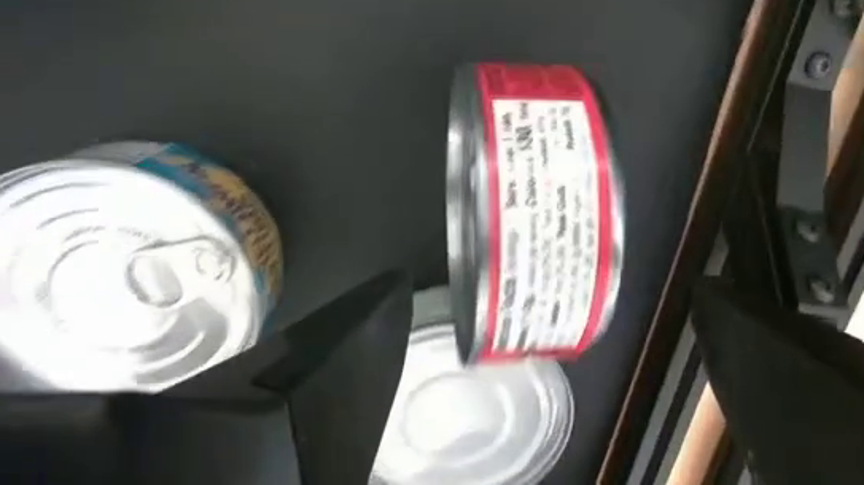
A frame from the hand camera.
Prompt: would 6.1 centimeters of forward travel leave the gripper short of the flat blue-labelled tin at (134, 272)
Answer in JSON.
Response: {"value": false}

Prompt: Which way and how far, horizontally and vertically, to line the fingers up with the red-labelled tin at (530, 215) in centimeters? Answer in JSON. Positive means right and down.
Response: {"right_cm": -0.6, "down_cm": -1.5}

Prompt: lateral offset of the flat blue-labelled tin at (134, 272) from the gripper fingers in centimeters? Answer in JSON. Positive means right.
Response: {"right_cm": -12.3}

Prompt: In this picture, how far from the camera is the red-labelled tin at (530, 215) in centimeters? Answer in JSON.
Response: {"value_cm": 10.8}

